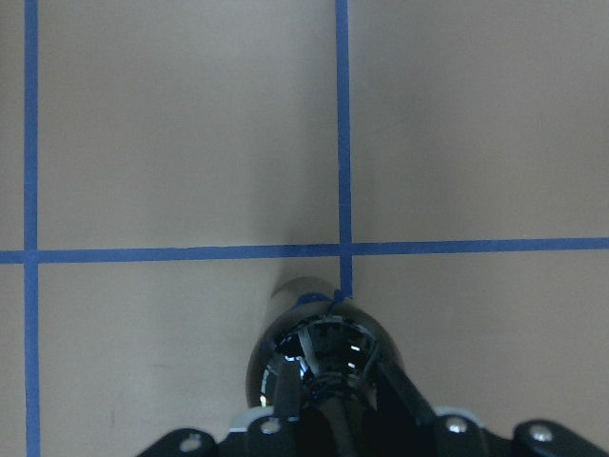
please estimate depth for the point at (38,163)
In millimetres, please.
Looks like 335 mm.
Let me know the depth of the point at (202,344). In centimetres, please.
Estimated at 34.2 cm.
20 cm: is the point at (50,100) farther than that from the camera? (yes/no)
yes
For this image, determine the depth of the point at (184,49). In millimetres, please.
Roughly 345 mm.
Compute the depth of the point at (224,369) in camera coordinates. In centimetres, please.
The point at (224,369) sits about 34.3 cm away.
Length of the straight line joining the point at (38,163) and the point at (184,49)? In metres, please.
Roughly 0.142 m.
